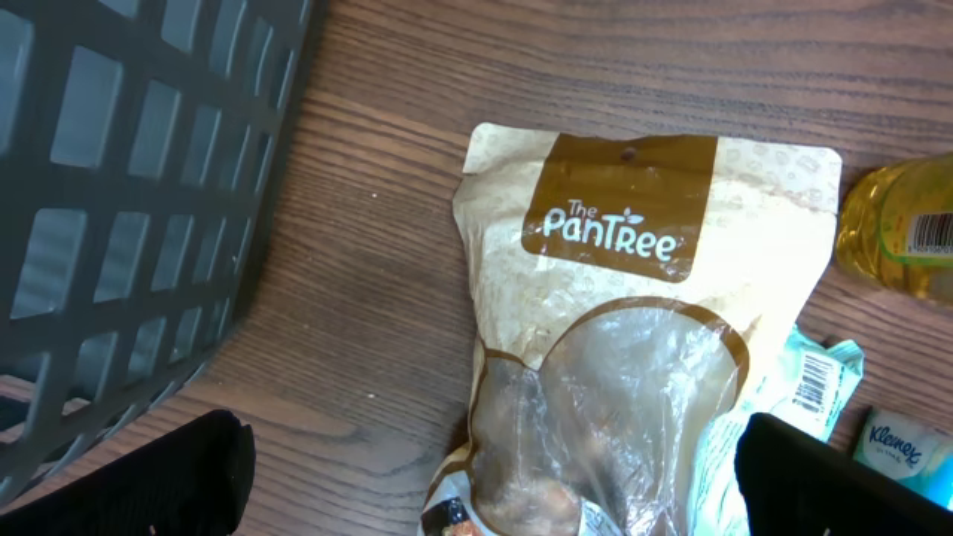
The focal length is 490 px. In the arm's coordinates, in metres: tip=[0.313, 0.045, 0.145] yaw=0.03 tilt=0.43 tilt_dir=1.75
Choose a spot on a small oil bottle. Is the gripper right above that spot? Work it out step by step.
Small oil bottle: pixel (895, 238)
Where the gripper would land: (494, 340)
Offset right in the picture ≈ 0.166 m
Offset up in the picture ≈ 0.045 m
Picture right, in the arm's axes = (cos(yaw), sin(yaw)) = (cos(0.03), sin(0.03)) = (1.000, 0.030)
Picture up, in the arm's axes = (-sin(yaw), cos(yaw)) = (-0.030, 1.000)
Move = offset right · picture right + offset up · picture up = 0.166 · (1.000, 0.030) + 0.045 · (-0.030, 1.000) = (0.165, 0.050) m
Goal = tip + move = (0.313, 0.045) + (0.165, 0.050) = (0.478, 0.095) m
Length of the move = √(0.165² + 0.050²) = 0.172 m
Lined up (within 0.02 m)? 0.172 ≥ 0.02, so no
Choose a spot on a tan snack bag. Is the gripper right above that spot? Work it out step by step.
Tan snack bag: pixel (649, 240)
Where the gripper would land: (494, 340)
Offset right in the picture ≈ 0.062 m
Offset up in the picture ≈ 0.043 m
Picture right, in the arm's axes = (cos(yaw), sin(yaw)) = (cos(0.03), sin(0.03)) = (1.000, 0.030)
Picture up, in the arm's axes = (-sin(yaw), cos(yaw)) = (-0.030, 1.000)
Move = offset right · picture right + offset up · picture up = 0.062 · (1.000, 0.030) + 0.043 · (-0.030, 1.000) = (0.061, 0.045) m
Goal = tip + move = (0.313, 0.045) + (0.061, 0.045) = (0.374, 0.090) m
Length of the move = √(0.061² + 0.045²) = 0.076 m
Lined up (within 0.02 m)? 0.076 ≥ 0.02, so no
